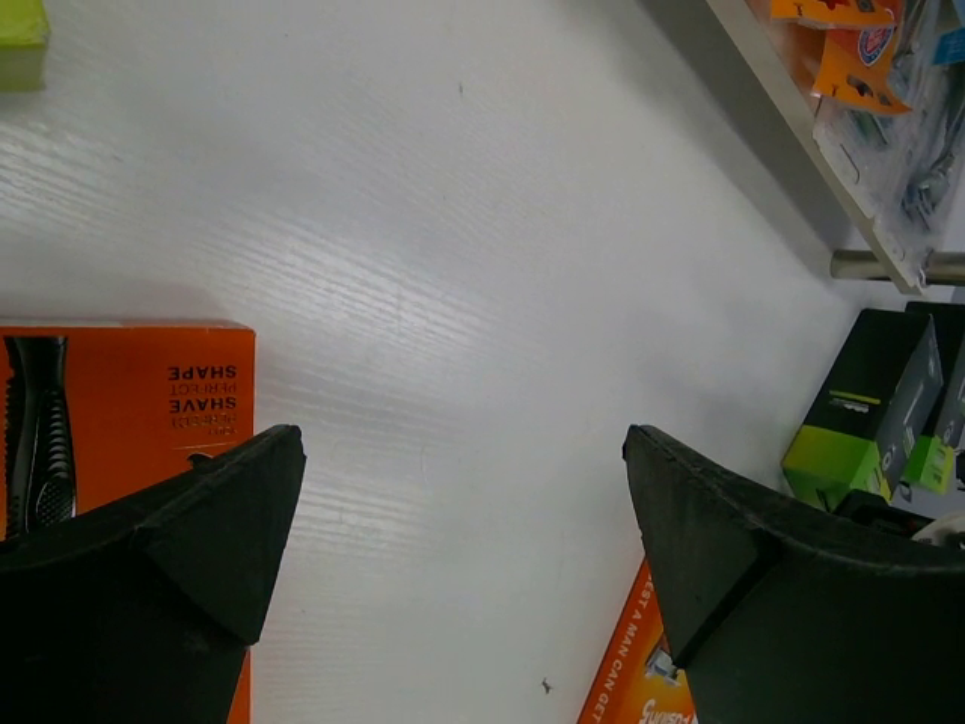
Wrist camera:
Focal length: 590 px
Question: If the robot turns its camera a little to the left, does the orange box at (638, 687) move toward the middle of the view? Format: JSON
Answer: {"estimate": "no"}

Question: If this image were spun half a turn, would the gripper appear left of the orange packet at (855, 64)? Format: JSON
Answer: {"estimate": "no"}

